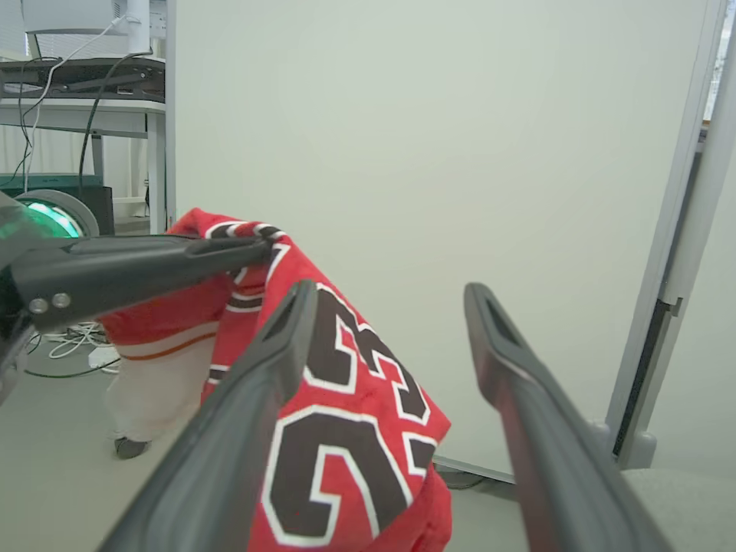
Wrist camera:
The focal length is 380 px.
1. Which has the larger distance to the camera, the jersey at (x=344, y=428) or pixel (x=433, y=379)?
pixel (x=433, y=379)
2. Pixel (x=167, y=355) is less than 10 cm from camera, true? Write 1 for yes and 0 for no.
0
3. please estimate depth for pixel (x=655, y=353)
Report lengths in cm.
62.6 cm
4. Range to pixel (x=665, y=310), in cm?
60.9 cm
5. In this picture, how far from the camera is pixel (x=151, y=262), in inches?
5.3 in
